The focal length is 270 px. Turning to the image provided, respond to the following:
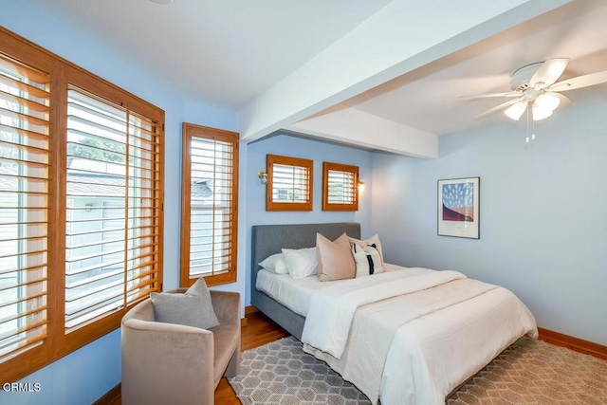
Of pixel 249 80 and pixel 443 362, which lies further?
pixel 249 80

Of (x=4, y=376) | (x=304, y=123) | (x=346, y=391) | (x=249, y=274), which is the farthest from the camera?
(x=249, y=274)

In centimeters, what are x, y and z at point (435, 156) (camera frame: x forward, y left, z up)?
(407, -201, 71)

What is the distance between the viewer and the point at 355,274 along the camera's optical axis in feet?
10.3

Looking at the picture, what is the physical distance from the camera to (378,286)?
8.42 ft

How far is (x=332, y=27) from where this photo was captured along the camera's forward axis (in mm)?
1622

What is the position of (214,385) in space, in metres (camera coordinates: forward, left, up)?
(1.63, 0.54, -1.11)

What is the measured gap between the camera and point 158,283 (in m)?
2.42

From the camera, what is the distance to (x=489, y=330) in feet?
7.38

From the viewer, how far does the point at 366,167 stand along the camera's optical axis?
5047 millimetres

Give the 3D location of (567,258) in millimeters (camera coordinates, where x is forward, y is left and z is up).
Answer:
(2945, -2899, -614)

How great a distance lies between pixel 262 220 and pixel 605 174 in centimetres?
383

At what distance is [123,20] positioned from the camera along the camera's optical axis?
1.57 m

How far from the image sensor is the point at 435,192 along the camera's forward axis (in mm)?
4109

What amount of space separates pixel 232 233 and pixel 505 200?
11.2 ft

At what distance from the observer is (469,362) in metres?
1.99

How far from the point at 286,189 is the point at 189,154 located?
1558mm

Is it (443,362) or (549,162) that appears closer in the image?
(443,362)

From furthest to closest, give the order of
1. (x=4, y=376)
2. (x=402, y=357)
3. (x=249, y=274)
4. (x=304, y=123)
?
1. (x=249, y=274)
2. (x=304, y=123)
3. (x=402, y=357)
4. (x=4, y=376)

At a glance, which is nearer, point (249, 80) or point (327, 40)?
point (327, 40)

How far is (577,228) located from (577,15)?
240 cm

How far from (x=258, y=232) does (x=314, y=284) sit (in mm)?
1103

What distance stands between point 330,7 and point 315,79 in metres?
0.53
